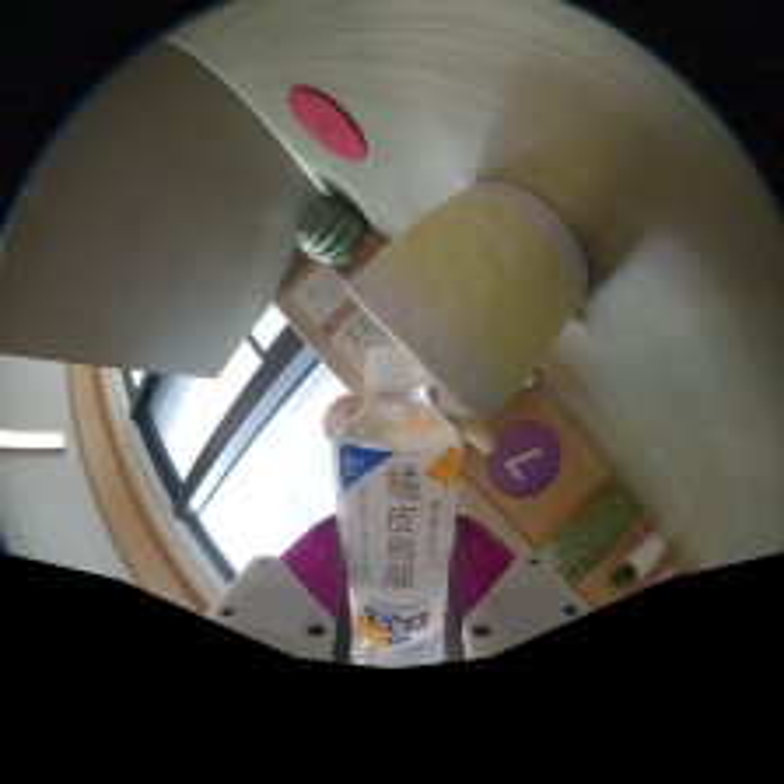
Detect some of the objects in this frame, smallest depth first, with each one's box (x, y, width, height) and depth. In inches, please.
green pineapple toy: [542, 486, 98, 102], 12.5 in
purple round disc: [486, 420, 74, 77], 16.3 in
white power socket: [332, 308, 64, 66], 18.7 in
white power socket: [294, 266, 52, 60], 19.4 in

